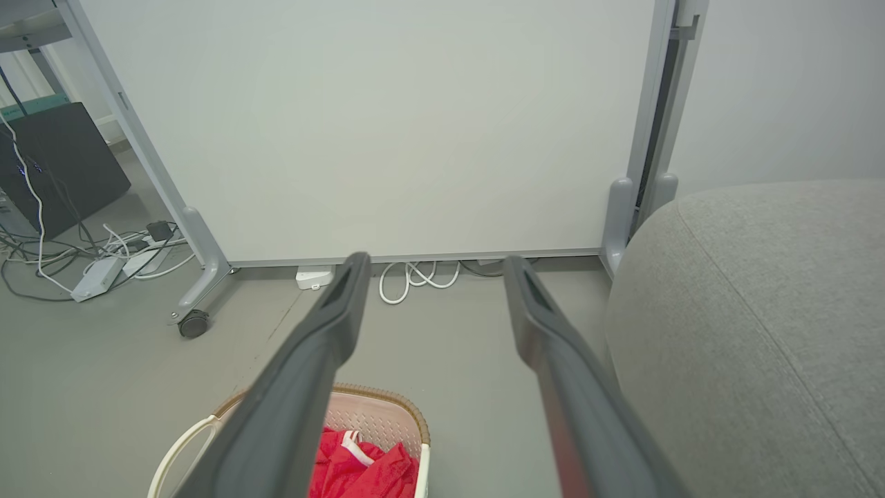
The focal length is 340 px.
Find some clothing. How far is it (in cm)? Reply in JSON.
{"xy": [357, 472], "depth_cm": 42.9}
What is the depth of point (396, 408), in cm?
41.9
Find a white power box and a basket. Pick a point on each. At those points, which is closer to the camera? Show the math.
White power box: at (97, 282), depth: about 96.4 cm
Basket: at (376, 412), depth: about 44.4 cm
Compare the depths: 44.4 < 96.4
Closer to the camera: basket
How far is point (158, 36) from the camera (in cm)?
57.3
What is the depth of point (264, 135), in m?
0.66
